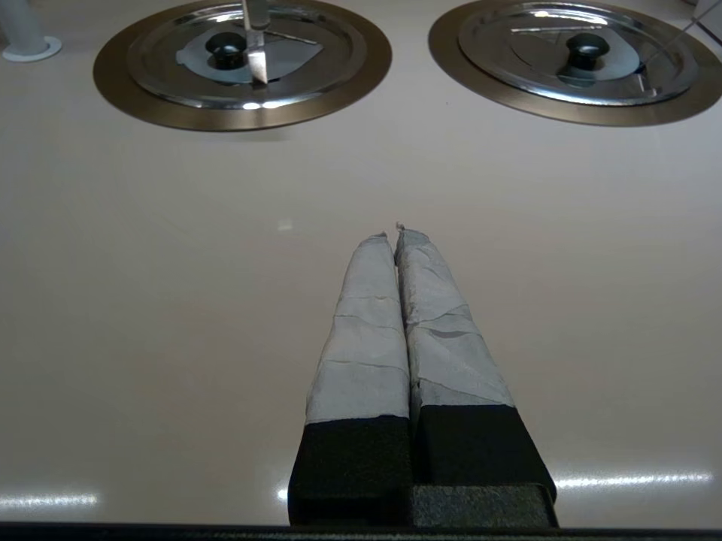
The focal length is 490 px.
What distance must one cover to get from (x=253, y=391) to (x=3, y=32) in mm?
526

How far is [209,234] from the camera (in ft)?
1.094

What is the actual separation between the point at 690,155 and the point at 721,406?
0.238m

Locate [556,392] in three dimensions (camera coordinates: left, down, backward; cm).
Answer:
(-10.3, 6.4, -26.1)

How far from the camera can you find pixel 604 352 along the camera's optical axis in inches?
10.96

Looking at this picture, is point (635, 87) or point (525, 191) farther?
point (635, 87)

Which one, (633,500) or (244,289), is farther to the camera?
(244,289)

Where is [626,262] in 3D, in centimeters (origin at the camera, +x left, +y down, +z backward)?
(-17.3, -0.5, -32.4)

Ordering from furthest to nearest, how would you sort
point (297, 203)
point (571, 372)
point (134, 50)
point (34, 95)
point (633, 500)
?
point (134, 50) > point (34, 95) > point (297, 203) > point (571, 372) > point (633, 500)

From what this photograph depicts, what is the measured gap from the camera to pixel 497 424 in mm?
80

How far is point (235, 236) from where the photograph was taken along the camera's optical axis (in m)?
0.332

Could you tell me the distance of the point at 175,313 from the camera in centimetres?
28.8

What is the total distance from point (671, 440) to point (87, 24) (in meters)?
0.662

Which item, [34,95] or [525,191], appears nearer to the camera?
[525,191]

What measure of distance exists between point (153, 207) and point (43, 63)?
0.899 ft

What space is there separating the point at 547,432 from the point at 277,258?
0.187m

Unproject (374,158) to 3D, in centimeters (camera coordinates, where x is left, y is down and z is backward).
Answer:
(-1.0, -9.0, -39.5)

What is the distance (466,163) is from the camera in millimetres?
393

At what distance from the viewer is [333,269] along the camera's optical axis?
1.033ft

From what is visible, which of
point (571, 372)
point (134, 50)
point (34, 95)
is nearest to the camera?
point (571, 372)

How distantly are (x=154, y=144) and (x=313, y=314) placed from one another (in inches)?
8.70

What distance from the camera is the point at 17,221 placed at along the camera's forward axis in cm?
33.6

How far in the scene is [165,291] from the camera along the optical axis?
0.981 ft
